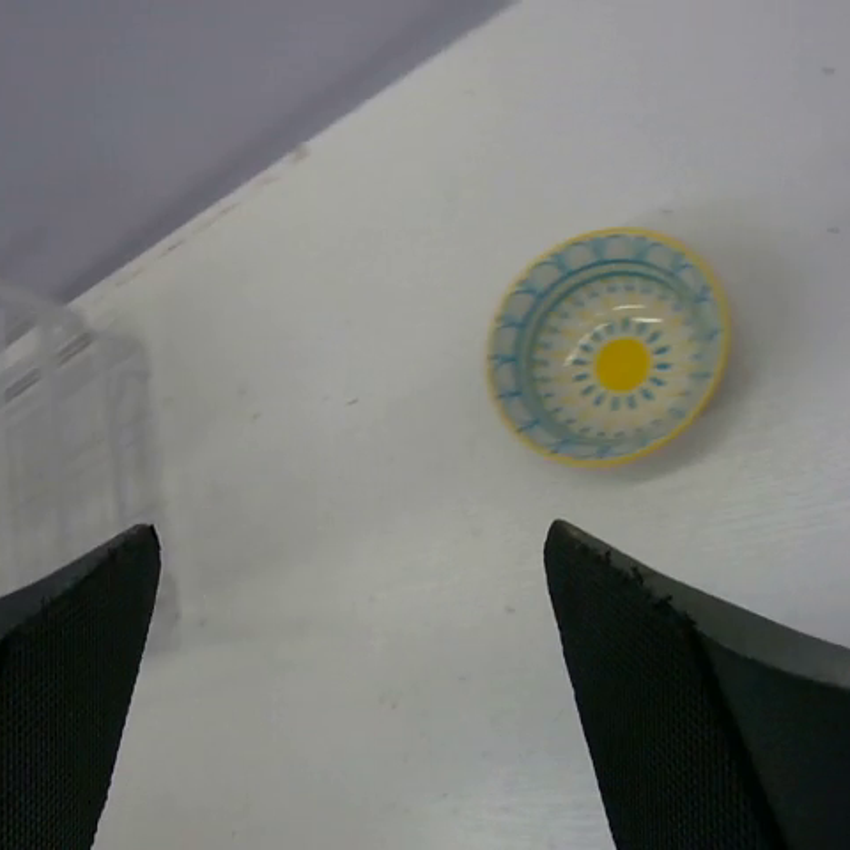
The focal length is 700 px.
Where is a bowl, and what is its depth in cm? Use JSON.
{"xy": [611, 335], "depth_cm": 39.0}
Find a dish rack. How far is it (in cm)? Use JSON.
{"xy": [29, 468], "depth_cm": 72.9}
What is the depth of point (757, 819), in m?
0.072
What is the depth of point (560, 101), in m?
0.441
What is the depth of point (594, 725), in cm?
12.0
